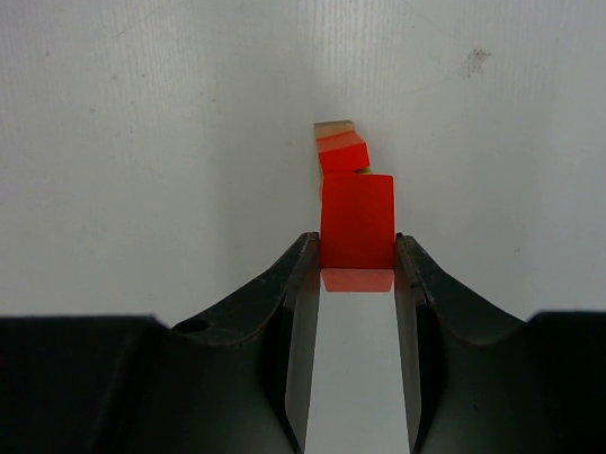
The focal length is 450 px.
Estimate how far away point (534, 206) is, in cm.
32.1
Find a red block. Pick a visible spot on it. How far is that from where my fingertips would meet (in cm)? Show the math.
Where the fingertips would meet: at (356, 244), depth ≈ 14.9 cm
Red block: at (358, 205), depth ≈ 14.9 cm
Forward = object depth - fingertip depth = 14.9 - 14.9 = 0.0 cm
Right of the fingertips ≈ 0.1 cm
Down from the fingertips ≈ -1.3 cm
Straight-line distance = √(forward² + right² + down²) = √(0.0² + 0.1² + (-1.3)²) = 1.3 cm
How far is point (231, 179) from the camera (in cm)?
29.1
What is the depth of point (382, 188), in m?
0.152
